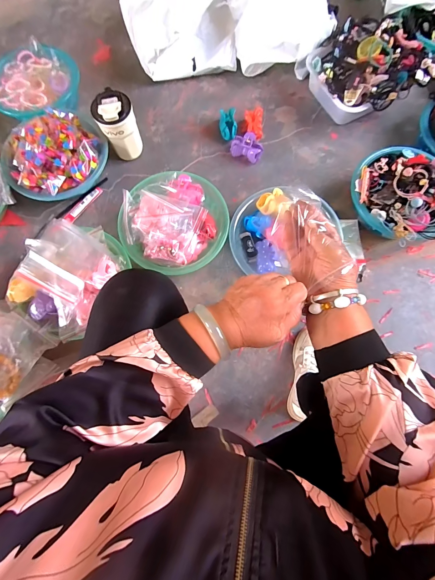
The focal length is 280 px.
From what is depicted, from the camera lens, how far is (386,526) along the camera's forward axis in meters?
0.23

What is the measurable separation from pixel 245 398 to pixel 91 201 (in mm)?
653

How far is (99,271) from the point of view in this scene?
0.55 meters

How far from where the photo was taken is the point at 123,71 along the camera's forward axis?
2.601ft

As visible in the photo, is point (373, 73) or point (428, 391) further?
point (373, 73)

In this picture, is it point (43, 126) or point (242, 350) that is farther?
point (242, 350)

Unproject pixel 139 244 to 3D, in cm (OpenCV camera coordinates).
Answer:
(-17.6, -10.3, 62.6)

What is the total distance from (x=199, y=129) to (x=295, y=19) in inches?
14.59

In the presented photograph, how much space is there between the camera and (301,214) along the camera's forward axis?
359 millimetres

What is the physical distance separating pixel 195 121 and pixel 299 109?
0.29 meters

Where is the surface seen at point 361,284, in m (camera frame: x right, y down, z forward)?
(0.435, -0.016, 0.839)

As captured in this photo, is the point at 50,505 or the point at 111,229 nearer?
the point at 50,505

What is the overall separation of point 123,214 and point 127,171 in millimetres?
176

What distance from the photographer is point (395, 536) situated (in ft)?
0.71

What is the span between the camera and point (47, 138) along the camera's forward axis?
0.61 m

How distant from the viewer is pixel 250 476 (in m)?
0.23

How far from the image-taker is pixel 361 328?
306mm

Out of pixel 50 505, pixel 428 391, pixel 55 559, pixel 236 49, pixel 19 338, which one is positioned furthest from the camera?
pixel 236 49

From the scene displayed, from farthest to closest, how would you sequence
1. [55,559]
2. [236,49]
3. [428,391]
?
[236,49], [428,391], [55,559]

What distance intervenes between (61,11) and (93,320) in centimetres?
106.2

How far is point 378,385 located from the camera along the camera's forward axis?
0.894ft

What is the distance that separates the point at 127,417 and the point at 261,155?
68.5cm

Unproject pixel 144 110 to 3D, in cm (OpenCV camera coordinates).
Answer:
(-19.8, -49.1, 76.2)
